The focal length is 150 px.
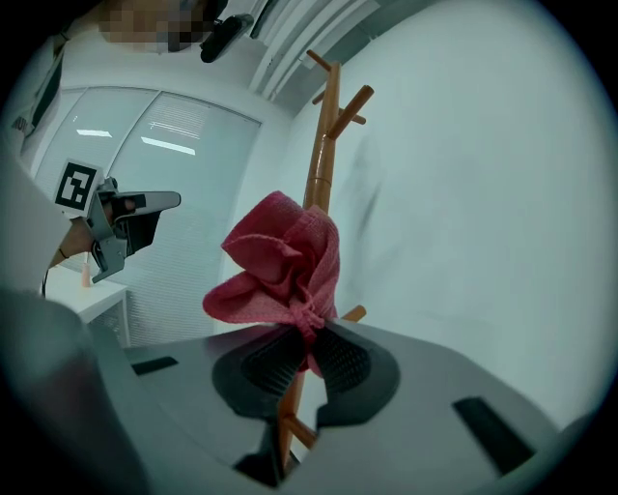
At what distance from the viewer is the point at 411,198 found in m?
0.279

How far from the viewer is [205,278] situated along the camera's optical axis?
85.8cm

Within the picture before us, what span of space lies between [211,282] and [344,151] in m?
1.091

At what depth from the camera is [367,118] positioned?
40.7 centimetres

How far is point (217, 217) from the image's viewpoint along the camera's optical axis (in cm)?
90.2

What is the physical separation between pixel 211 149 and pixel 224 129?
21.6 centimetres

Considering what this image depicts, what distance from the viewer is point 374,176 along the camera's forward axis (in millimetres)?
372

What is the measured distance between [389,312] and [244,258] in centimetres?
32.0

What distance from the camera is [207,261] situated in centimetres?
86.8

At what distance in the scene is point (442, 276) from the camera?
0.209 m

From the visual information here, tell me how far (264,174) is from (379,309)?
1169mm

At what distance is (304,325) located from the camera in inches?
3.49

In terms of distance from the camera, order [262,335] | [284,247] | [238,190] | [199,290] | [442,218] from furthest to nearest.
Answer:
[238,190], [199,290], [442,218], [284,247], [262,335]

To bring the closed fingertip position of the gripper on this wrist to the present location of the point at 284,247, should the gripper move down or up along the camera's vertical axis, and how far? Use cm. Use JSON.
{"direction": "up", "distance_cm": 5.2}

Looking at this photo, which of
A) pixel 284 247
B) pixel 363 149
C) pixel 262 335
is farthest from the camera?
pixel 363 149

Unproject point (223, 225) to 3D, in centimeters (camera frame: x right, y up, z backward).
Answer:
(-60.0, 14.1, -92.5)

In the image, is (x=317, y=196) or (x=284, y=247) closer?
(x=284, y=247)

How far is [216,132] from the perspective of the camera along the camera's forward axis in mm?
843

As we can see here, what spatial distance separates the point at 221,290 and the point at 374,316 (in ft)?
1.096

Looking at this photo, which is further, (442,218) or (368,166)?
(368,166)

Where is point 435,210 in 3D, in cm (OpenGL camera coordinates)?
(25.2, 7.1, -23.3)

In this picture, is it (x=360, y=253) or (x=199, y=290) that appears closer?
(x=360, y=253)

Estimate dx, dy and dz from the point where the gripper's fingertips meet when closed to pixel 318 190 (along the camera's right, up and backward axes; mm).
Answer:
(17, 118, -59)

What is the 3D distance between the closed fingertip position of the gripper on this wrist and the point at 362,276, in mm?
291

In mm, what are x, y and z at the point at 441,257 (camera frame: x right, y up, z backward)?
(245, -22, -216)

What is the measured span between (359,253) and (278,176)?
1.007 metres

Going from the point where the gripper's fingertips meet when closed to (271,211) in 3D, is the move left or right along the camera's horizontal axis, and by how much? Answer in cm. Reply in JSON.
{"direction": "left", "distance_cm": 2.0}
